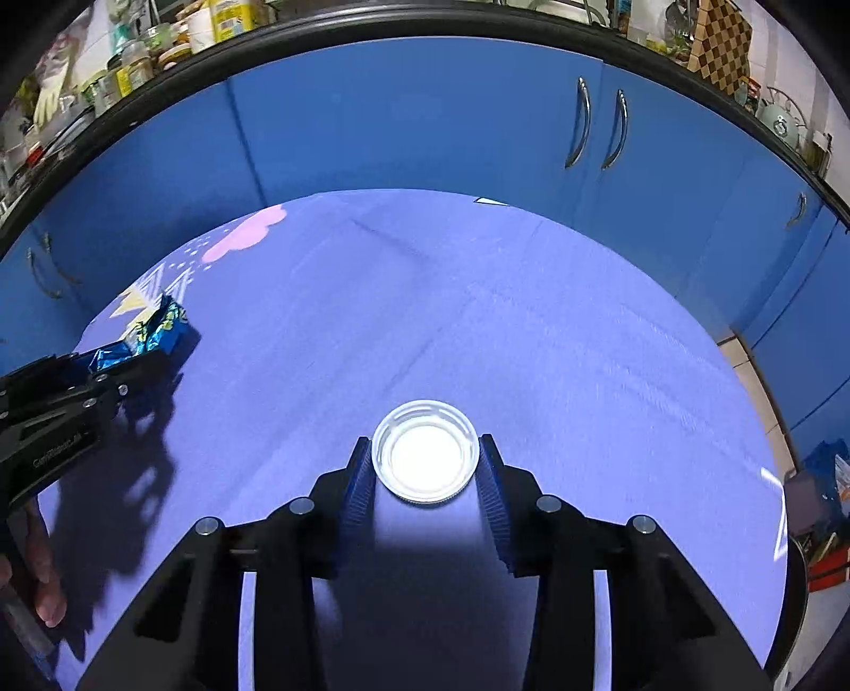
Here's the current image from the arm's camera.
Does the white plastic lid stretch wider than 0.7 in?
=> yep
